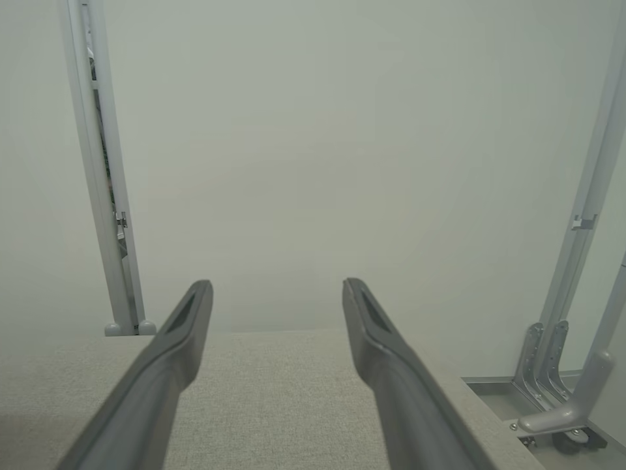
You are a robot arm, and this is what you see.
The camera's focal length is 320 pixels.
Question: What's the distance from my viewpoint to pixel [16, 178]?
Answer: ~57.1 cm

Question: Which one is closer to the lens, pixel [605, 211] or pixel [432, 98], in this image?
Answer: pixel [432, 98]

Question: Depth of pixel [68, 396] from the viewer?
Answer: ~29.0 cm

Question: Which one is closer to the lens, pixel [174, 48] or pixel [175, 373], in this image?
Answer: pixel [175, 373]

Question: Distance of pixel [556, 40] from the lens?
Answer: ~66.9 cm

Question: How far is pixel [432, 98] from pixel [175, 373]?
Answer: ~71.1 cm

